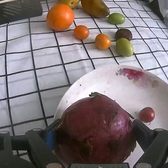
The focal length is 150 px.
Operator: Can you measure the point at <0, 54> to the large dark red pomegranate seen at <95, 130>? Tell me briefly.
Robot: My estimate is 214 mm.
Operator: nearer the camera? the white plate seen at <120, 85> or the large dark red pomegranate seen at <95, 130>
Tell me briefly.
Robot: Pretty sure it's the large dark red pomegranate.
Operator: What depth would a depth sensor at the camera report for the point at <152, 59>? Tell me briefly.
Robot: Looks like 283 mm.
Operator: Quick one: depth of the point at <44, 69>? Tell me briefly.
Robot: It's 228 mm away.
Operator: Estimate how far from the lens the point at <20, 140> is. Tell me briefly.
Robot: Close to 87 mm.
